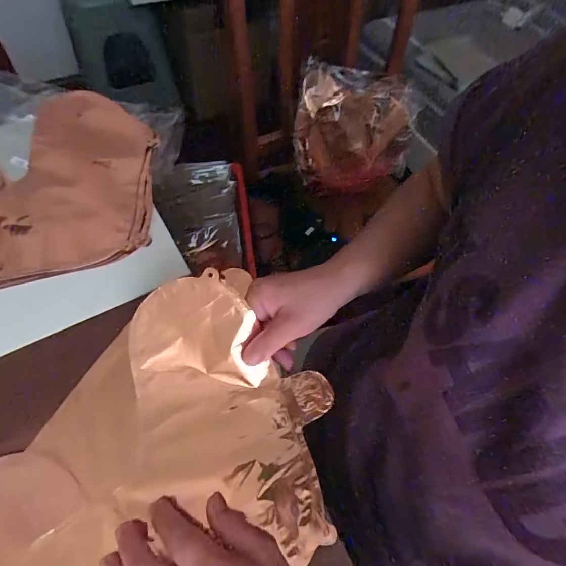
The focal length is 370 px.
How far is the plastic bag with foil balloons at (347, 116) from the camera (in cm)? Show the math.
Opposite edges: (353, 68), (353, 192)
Real size ≈ 30.0 cm
Size in the image = 192 − 68 = 124 px
Depth = focal length × real size / size in the image = 370 × 30.0 / 124 = 89.5 cm
